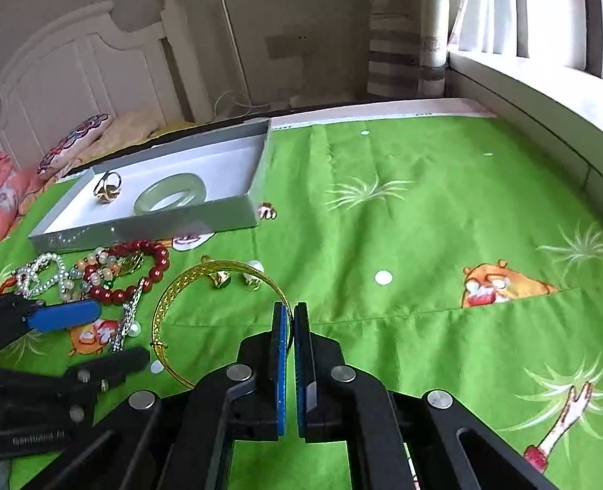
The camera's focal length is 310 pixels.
Pixel (75, 114) lies at roughly 103.6 centimeters from the camera.
Pixel (338, 449) appears at a camera distance of 11.3 centimeters.
Measured from the camera, pixel (65, 131) sits behind pixel (350, 222) by 86.6 centimeters.
Along the camera's viewing axis, pixel (133, 17) is 79.8 centimeters out.
Of pixel (246, 458) and pixel (353, 332), the one with the larger depth is pixel (353, 332).
